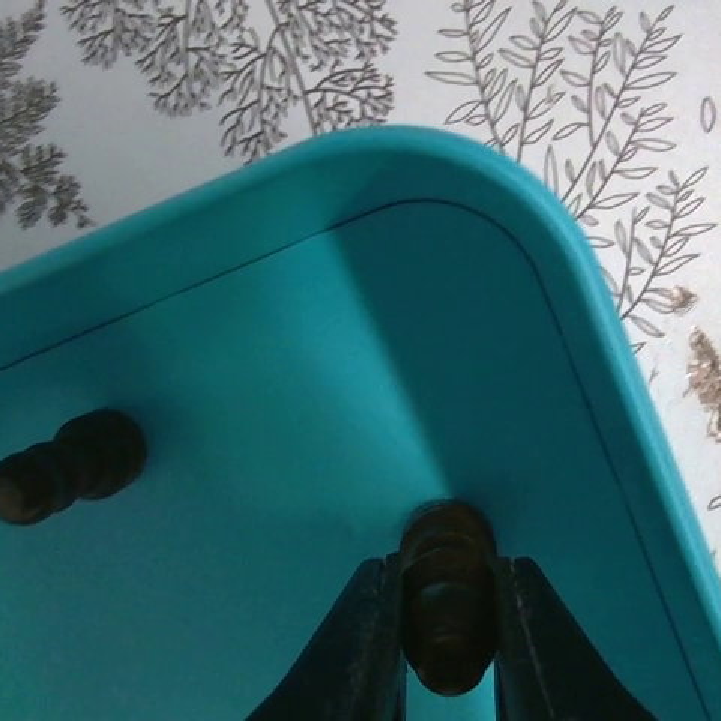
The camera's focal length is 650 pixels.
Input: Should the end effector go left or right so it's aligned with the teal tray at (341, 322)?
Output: Left.
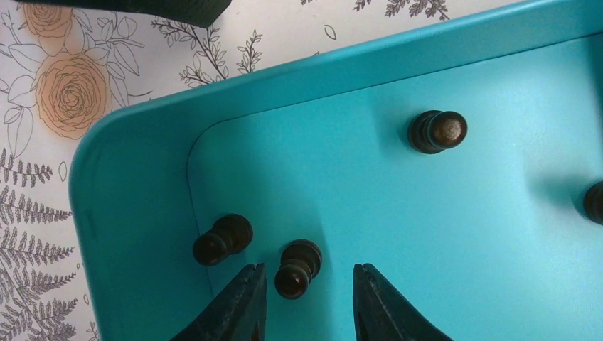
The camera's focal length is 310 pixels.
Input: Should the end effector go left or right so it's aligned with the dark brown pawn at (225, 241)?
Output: Left.
